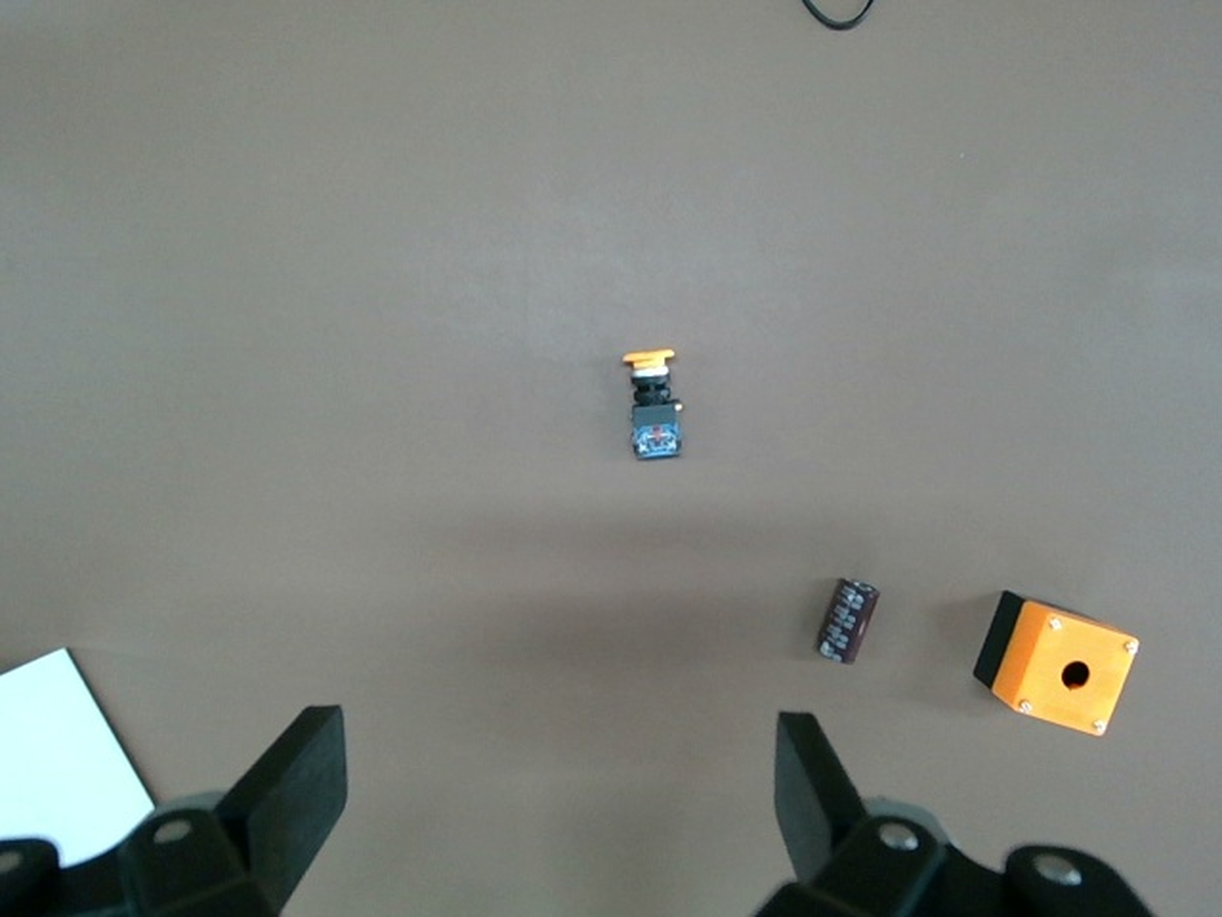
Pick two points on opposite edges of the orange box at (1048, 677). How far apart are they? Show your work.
Real span ≈ 8.0 cm
Edge pixels: (1035, 715), (1072, 613)
Apparent span = √((1072 − 1035)² + (715 − 613)²) = 109 px
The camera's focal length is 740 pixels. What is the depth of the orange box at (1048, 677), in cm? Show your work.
Depth = focal length × real span ÷ apparent span = 740 × 8.0 ÷ 109 = 54.3 cm
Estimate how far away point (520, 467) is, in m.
0.581
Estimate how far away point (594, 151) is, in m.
0.554
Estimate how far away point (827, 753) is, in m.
0.126
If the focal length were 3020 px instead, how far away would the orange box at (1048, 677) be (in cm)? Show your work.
Depth = focal length × real span ÷ apparent span = 3020 × 8.0 ÷ 109 = 221.7 cm
